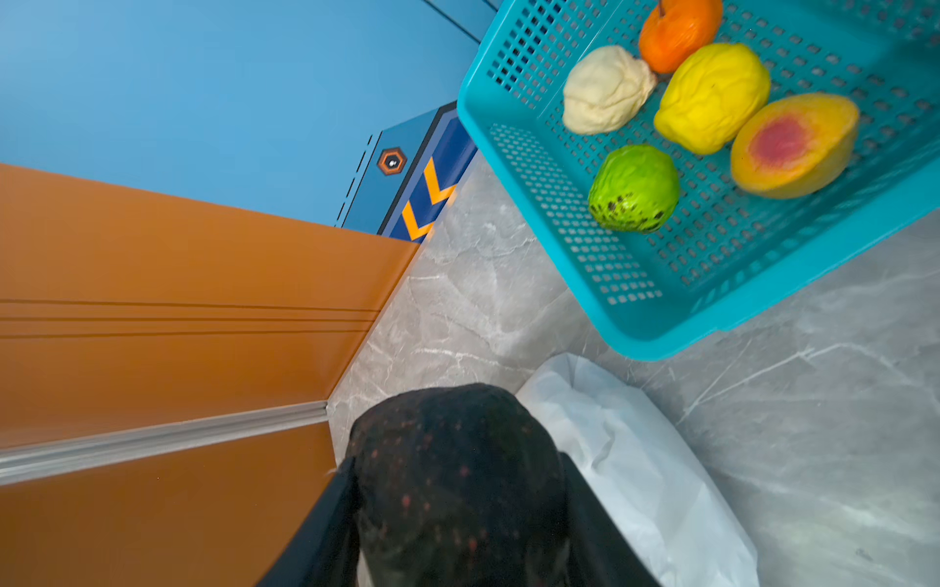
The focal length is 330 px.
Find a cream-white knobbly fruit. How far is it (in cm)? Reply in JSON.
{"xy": [605, 92], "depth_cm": 30.7}
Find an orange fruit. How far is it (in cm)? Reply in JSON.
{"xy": [679, 31], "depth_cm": 28.0}
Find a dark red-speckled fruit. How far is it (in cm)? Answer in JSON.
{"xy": [458, 472], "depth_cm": 6.7}
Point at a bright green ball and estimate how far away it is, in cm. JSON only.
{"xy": [633, 187], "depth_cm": 27.5}
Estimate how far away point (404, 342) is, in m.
0.658
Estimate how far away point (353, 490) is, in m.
0.075
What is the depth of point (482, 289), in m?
0.502
